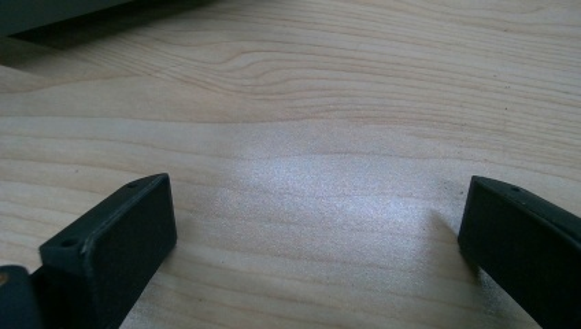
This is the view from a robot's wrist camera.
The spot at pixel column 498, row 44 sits 5.4 inches from the camera.
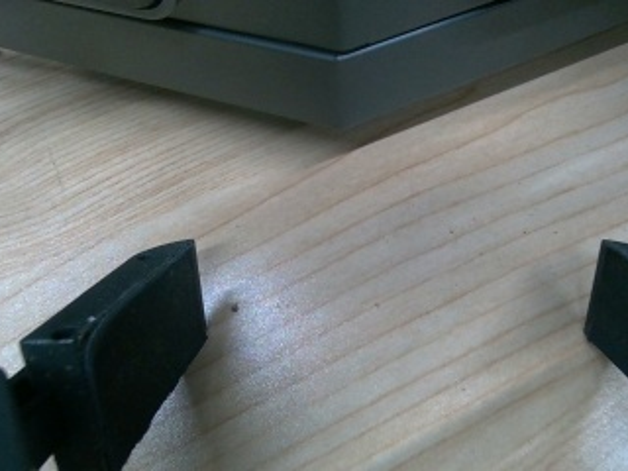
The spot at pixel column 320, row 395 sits 4.1 inches from the camera.
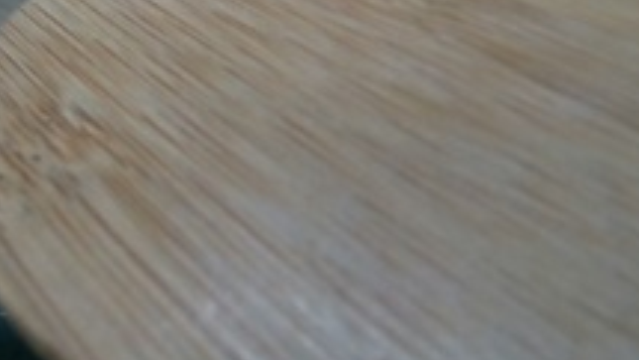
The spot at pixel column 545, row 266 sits 2.0 inches from the camera.
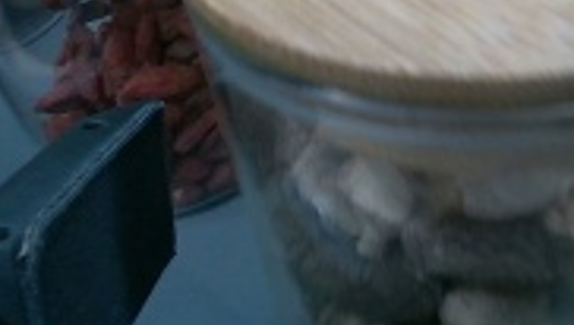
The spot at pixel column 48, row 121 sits 5.7 inches from the camera.
